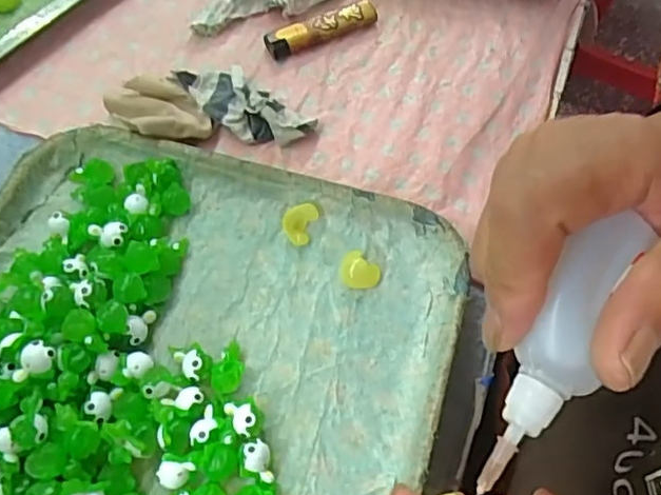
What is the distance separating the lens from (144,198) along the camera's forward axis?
360 millimetres

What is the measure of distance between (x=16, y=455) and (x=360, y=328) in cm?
16.7

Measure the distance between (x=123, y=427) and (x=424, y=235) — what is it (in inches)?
7.04

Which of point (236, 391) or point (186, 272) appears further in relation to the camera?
point (186, 272)

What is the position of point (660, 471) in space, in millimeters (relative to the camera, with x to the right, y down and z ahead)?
(128, 86, 245)

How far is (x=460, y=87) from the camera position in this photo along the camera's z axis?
417 mm

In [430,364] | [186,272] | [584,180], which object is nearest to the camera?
[584,180]

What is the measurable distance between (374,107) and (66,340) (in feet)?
0.75

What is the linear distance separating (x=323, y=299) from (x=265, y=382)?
5.3cm

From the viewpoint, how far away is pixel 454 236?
341 mm

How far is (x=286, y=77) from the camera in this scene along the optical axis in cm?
42.4

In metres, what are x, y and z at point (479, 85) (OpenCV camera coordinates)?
(0.101, -0.110, 0.417)

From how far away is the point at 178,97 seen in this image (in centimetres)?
40.4

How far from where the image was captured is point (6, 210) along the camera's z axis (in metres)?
0.36

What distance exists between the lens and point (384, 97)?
1.360 ft

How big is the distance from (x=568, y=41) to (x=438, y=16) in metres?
0.10

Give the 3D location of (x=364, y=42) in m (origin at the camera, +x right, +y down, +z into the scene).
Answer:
(0.024, -0.144, 0.435)

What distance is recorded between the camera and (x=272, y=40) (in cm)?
42.6

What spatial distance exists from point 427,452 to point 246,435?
0.276ft

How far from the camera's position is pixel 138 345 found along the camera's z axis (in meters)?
0.33

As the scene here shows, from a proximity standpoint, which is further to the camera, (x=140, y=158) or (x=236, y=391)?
(x=140, y=158)

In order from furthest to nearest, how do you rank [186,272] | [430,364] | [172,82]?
[172,82]
[186,272]
[430,364]

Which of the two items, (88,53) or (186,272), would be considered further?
(88,53)
